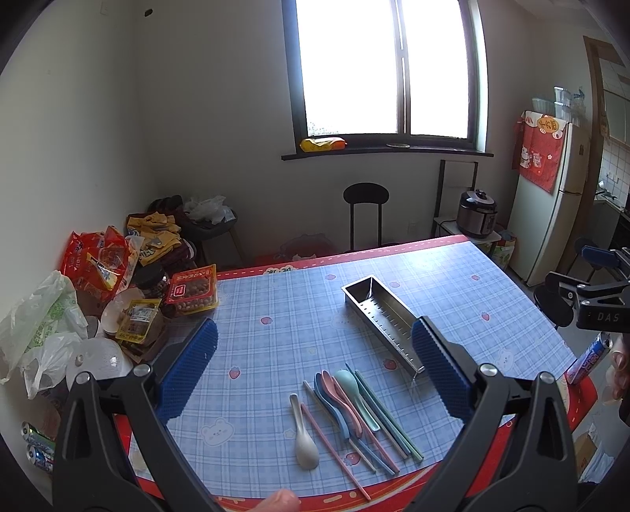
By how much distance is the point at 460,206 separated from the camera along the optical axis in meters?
1.38

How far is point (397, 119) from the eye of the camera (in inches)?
53.56

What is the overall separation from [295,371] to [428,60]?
190.5 cm

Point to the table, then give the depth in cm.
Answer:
(275, 299), 64.1 cm

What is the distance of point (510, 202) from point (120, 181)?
2.86 meters

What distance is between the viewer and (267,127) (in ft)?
3.85

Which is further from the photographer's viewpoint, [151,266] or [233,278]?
[233,278]

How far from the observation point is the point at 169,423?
0.33 m

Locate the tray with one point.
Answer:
(382, 319)

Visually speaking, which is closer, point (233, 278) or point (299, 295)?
point (299, 295)

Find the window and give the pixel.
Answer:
(386, 71)

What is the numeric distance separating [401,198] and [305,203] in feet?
2.10

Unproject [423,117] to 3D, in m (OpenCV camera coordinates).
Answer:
(0.762, -0.948, 1.389)

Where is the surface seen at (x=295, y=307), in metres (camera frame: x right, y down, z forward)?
(-0.049, 0.139, 0.611)

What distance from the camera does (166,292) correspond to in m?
0.55

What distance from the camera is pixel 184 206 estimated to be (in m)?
1.13

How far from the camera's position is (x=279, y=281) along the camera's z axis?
27.66 inches

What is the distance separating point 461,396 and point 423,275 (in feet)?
2.19

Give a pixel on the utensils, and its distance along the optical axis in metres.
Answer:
(350, 413), 0.353 metres

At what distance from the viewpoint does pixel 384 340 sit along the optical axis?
0.48 metres

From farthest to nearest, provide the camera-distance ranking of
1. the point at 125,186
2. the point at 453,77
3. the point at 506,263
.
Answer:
the point at 506,263, the point at 453,77, the point at 125,186
